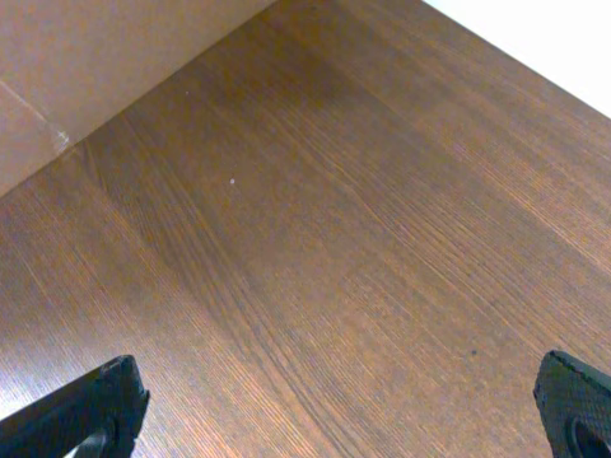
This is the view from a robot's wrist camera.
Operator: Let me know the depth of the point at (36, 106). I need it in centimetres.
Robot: 42.1 centimetres
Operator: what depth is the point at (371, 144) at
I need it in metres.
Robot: 0.427 metres
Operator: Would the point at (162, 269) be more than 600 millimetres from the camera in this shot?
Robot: No
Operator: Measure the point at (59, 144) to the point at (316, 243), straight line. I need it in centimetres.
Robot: 29.9 centimetres
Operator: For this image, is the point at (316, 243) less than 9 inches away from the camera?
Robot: No
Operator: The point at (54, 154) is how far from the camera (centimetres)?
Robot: 46.7 centimetres
